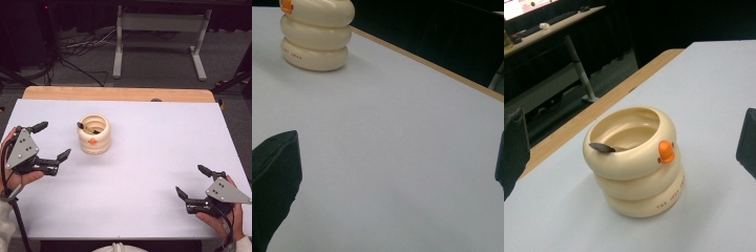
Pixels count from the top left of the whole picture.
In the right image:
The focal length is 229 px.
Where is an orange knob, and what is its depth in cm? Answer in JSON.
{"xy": [666, 151], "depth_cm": 21.2}
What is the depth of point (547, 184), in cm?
36.3
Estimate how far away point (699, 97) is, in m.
0.431
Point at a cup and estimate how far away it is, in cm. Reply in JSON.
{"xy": [635, 160], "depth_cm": 21.0}
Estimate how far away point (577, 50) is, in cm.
234.3
